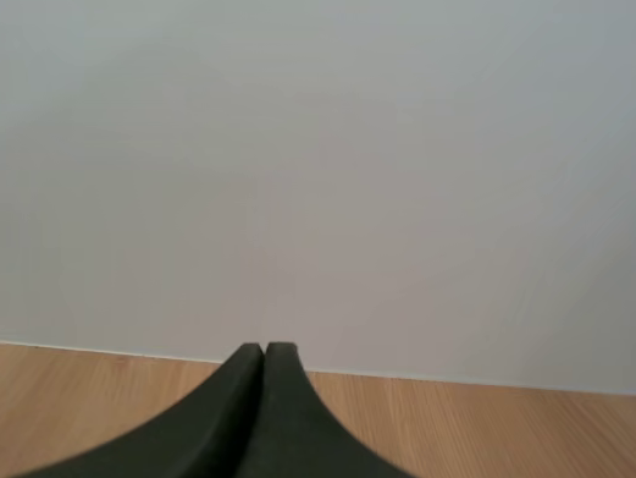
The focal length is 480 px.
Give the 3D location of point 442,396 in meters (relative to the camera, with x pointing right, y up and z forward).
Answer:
(0.102, -0.129, 0.388)

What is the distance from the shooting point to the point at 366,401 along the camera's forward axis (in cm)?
37.1

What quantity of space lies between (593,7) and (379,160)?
0.169 metres

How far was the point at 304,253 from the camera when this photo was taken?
0.357 metres

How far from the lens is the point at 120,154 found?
12.70 inches

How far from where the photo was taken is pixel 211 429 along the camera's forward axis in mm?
70

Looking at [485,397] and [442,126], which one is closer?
[442,126]

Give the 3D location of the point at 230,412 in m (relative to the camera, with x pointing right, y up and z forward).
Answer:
(-0.014, -0.028, 0.078)

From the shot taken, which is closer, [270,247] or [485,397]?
[270,247]

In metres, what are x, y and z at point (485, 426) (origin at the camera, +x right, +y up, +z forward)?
(0.128, -0.144, 0.362)

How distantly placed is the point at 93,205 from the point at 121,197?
2.2 centimetres

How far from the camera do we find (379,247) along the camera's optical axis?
0.358 m

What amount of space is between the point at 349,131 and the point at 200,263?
0.147 metres

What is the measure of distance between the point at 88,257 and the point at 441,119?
0.898ft

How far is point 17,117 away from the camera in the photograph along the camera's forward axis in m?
0.310

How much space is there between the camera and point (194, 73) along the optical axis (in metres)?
0.305

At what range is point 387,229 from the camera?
0.353m

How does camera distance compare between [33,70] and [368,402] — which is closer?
[33,70]

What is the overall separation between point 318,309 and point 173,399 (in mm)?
125

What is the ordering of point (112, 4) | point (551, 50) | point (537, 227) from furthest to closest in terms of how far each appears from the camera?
point (537, 227) → point (551, 50) → point (112, 4)

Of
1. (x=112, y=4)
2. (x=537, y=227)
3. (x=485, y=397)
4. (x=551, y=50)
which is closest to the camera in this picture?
(x=112, y=4)

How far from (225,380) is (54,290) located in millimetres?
326

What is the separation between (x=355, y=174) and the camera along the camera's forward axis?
1.100 feet
